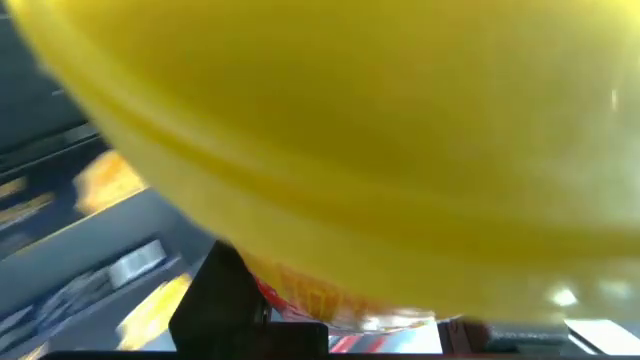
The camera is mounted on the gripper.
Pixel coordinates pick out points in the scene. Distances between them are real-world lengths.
Please estimate how far the point at (141,325) lies from the point at (107,322).
The point at (107,322) lies at a distance from the point at (141,325) of about 3.9 cm.

Depth estimate for the point at (141,325), please.
The point at (141,325) sits 28.0 cm from the camera.

which one is more distant the point at (107,322) or the point at (61,182)
Ranking the point at (107,322) and the point at (61,182) by depth, the farther comes out as the point at (61,182).

What's the camera depth reading for the point at (75,200)?
Relative to the camera, the point at (75,200) sits at a depth of 35.9 cm.

So how far away from us is the point at (140,297) in this picture?
The point at (140,297) lies at roughly 25.2 cm from the camera.

Is the point at (147,292) in excess of 10 cm from the lens?
yes

How far is the point at (140,297) away from the point at (135,212)?
The estimated distance from the point at (135,212) to the point at (140,297) is 17.4 cm.

